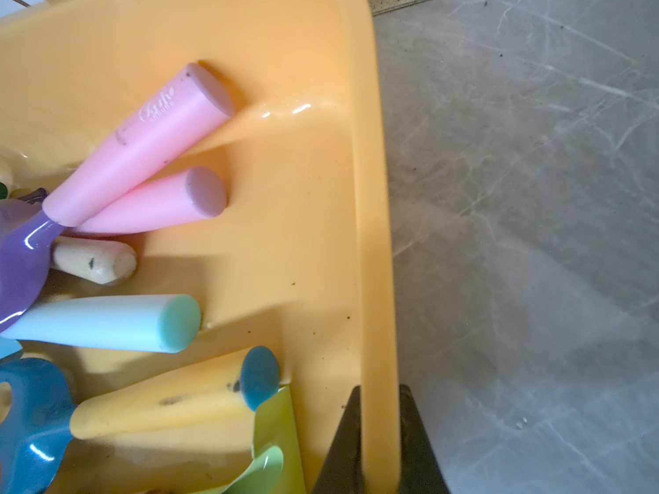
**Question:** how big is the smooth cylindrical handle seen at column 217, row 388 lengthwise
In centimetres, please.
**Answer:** 10.1

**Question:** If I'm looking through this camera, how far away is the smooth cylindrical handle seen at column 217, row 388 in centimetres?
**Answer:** 12.2

